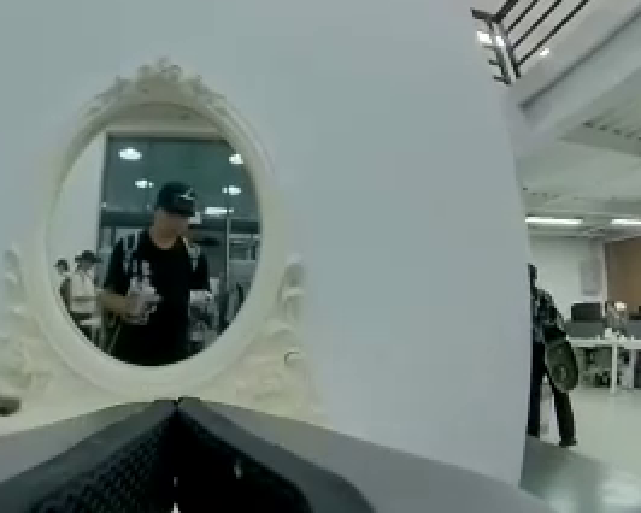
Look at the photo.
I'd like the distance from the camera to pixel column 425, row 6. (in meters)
0.977 m

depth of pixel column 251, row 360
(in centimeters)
67.1 cm

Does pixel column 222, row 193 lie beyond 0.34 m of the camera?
yep

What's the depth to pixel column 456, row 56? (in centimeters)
96.7 cm

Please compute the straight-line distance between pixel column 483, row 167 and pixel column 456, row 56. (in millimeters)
320 mm

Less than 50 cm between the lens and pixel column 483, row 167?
nope

